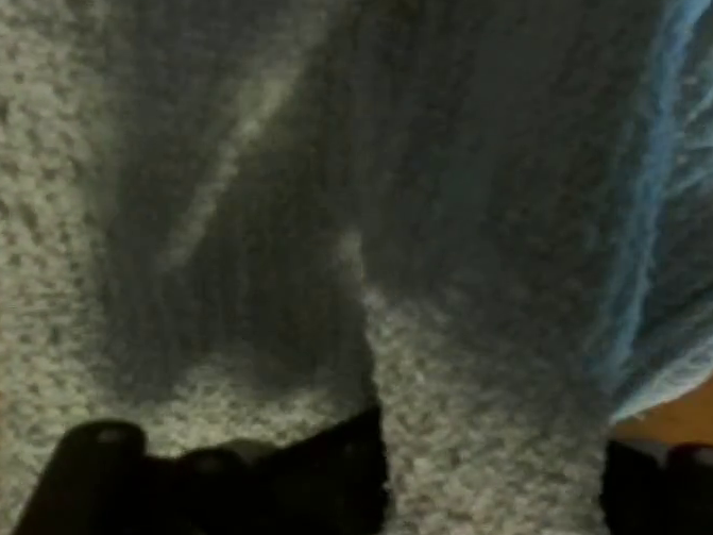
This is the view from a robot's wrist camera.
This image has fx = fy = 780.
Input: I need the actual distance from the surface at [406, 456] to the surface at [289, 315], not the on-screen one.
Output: 4cm
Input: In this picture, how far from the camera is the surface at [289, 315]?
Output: 15cm
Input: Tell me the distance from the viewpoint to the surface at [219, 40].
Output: 13cm
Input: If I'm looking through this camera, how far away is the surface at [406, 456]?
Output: 13cm
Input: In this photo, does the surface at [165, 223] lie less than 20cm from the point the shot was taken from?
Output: Yes
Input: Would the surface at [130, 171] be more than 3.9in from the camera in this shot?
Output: Yes
